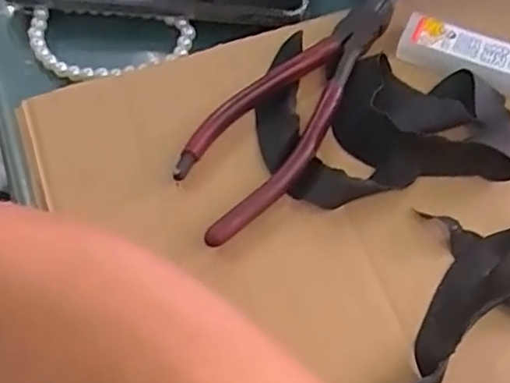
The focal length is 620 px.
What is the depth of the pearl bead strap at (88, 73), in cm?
33.5
